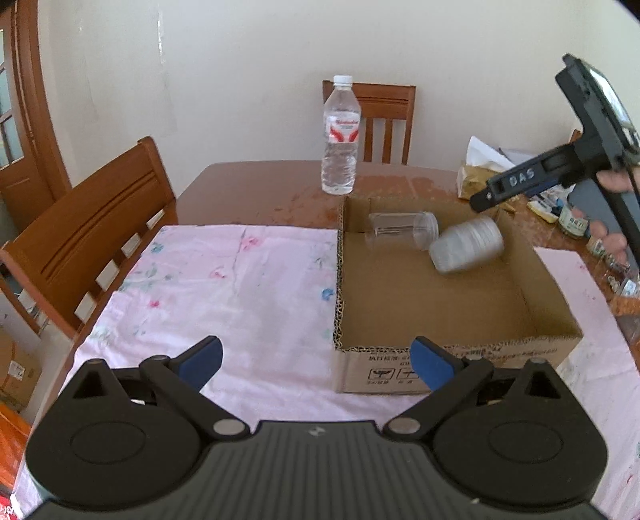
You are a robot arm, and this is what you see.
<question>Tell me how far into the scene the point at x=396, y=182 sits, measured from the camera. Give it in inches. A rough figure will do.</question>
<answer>roughly 23 inches</answer>
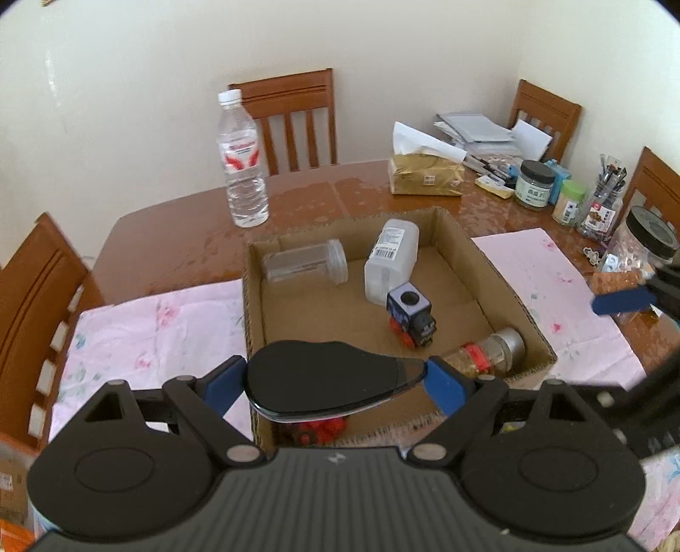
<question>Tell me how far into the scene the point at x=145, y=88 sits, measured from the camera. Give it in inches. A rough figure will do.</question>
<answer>roughly 33 inches</answer>
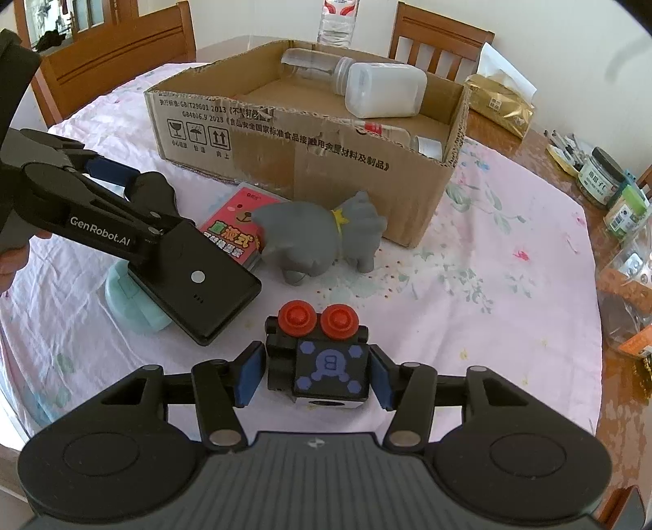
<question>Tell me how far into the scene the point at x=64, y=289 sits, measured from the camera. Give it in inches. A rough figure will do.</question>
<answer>roughly 7 inches</answer>
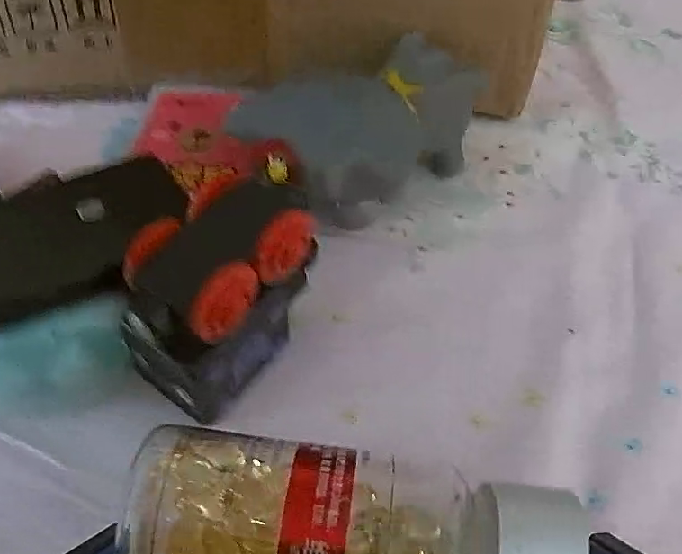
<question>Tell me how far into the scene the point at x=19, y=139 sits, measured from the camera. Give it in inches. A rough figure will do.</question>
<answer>roughly 9 inches</answer>
